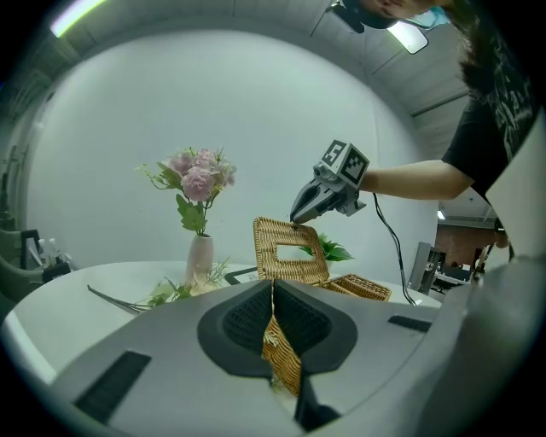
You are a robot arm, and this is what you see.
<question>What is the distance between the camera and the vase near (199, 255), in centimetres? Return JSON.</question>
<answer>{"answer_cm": 24}</answer>
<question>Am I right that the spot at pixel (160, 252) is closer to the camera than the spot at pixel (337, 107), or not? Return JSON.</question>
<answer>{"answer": true}</answer>
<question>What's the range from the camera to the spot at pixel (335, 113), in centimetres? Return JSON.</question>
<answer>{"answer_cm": 56}</answer>
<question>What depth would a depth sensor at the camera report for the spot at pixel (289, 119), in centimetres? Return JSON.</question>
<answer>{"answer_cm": 50}</answer>
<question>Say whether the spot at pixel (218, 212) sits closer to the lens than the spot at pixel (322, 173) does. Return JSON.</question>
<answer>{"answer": false}</answer>
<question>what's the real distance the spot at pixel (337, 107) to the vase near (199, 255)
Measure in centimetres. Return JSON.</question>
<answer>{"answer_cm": 95}</answer>
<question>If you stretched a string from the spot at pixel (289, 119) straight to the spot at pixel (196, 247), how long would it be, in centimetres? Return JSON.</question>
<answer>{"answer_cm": 62}</answer>
